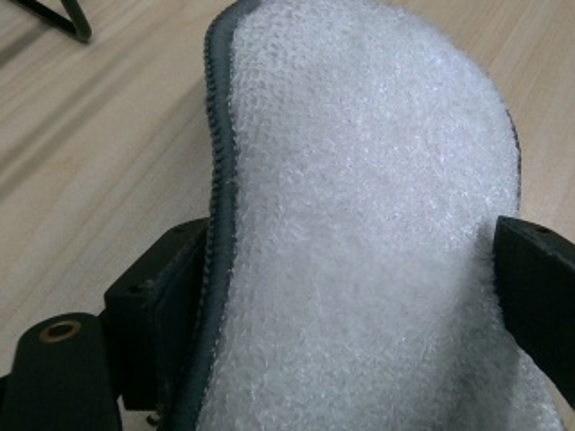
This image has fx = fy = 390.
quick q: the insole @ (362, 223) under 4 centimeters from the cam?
No
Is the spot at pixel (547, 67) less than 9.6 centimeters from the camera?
No
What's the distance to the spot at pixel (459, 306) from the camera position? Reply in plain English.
Roughly 8.4 centimeters from the viewpoint.
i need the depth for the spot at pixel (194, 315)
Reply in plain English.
Looks like 8.0 centimeters.
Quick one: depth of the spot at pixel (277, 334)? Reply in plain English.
That's 7.6 centimeters.
